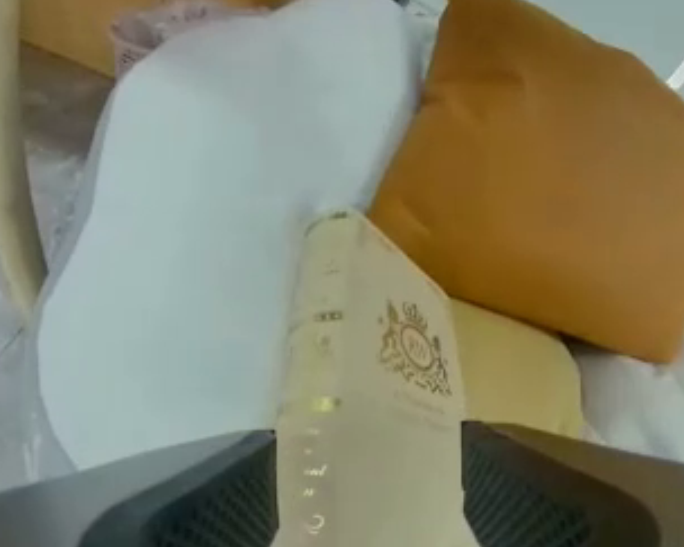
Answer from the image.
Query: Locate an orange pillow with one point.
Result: (559, 187)
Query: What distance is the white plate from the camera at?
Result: not found
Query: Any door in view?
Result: no
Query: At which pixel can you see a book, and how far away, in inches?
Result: (379, 424), 6.9 in
